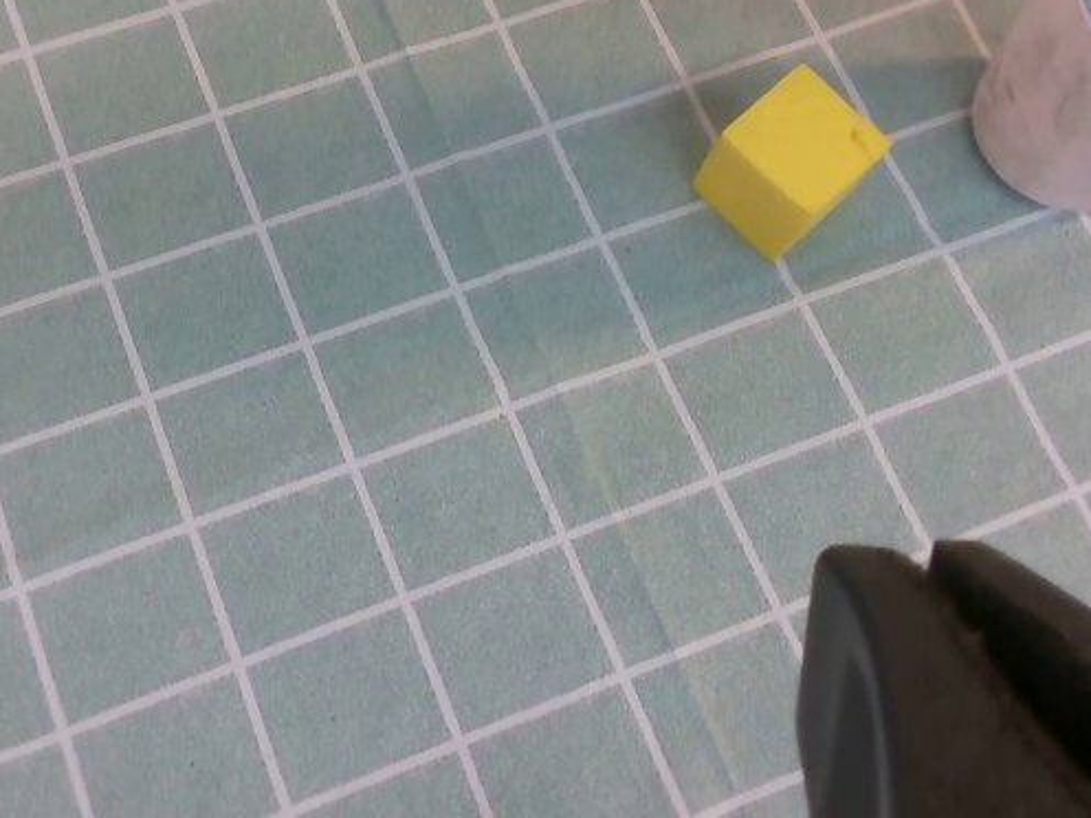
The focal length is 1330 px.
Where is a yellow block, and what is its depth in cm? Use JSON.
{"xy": [797, 152], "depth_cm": 37.7}
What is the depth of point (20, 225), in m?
0.40
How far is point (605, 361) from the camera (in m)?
0.39
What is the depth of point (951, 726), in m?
0.09
